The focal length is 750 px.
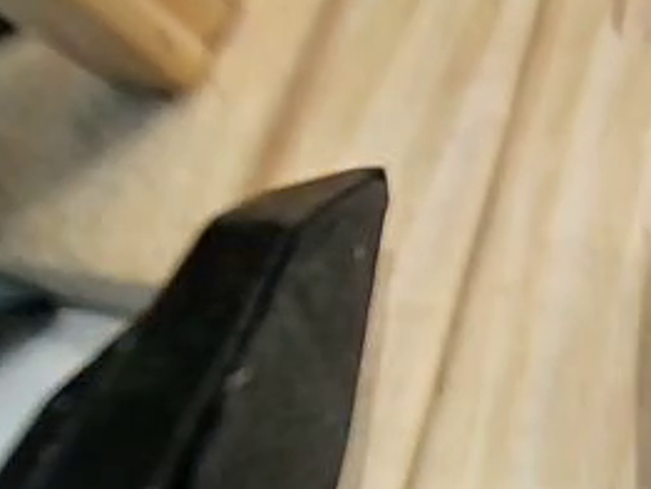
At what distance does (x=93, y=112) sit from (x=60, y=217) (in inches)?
0.81

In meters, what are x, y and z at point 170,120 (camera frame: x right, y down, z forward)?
(-0.027, -0.023, 0.146)

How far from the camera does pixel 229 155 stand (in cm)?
14.0

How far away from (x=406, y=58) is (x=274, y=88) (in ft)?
0.08

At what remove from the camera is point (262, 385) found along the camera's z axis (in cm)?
6.8

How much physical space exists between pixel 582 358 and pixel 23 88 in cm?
11.9

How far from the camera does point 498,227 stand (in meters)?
0.12

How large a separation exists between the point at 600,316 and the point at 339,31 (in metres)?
0.07

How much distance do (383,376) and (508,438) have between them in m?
0.02

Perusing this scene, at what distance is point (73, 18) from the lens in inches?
4.97

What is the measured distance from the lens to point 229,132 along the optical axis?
141 mm

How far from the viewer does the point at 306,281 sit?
0.08 meters

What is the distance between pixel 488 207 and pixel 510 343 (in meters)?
0.02

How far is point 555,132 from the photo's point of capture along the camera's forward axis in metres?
0.13

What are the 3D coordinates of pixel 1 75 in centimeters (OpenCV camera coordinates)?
(-6.3, -3.4, 16.7)

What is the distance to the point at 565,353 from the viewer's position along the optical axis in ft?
0.37

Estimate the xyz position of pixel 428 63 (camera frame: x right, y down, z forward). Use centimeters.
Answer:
(1.9, -3.4, 13.7)

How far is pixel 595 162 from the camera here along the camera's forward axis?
0.402 ft
